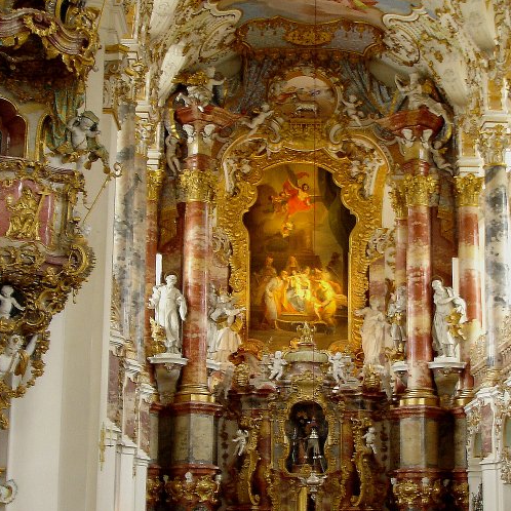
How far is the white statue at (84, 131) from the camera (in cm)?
989.8
